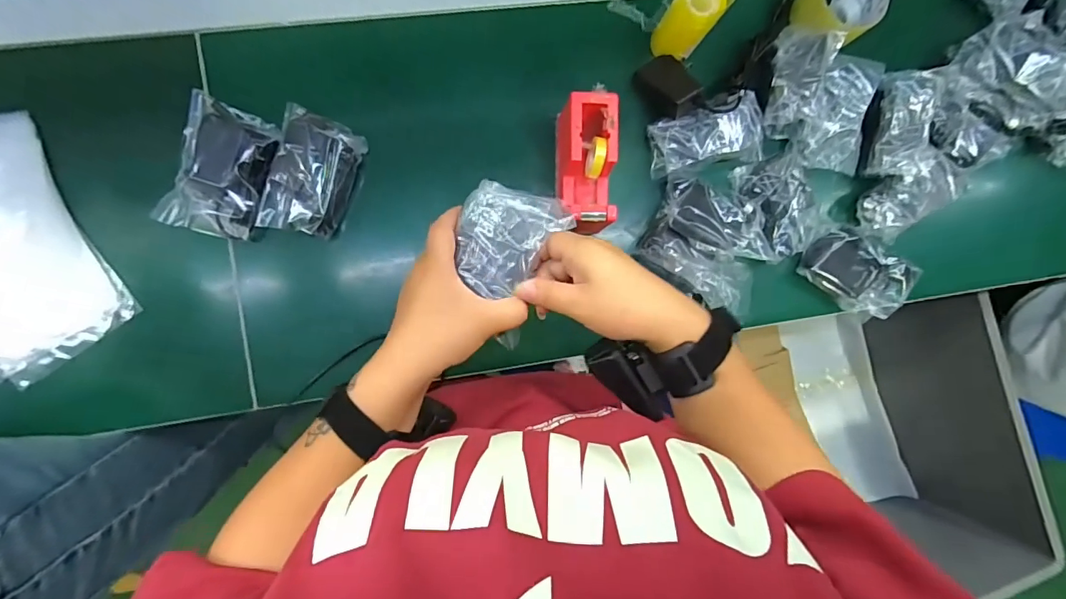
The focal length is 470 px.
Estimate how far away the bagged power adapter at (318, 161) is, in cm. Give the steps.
Endpoints: (327, 117), (296, 231)
Real span ≈ 12.3 cm
Span in the image = √((327 - 296)² + (231 - 117)²) = 118 px
Depth = focal length × real span / span in the image = 470 × 12.3 / 118 = 49.0 cm
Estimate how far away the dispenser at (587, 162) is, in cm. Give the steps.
Endpoints: (587, 91), (587, 234)
Real span ≈ 14.9 cm
Span in the image = 234 - 91 = 143 px
Depth = focal length × real span / span in the image = 470 × 14.9 / 143 = 49.0 cm
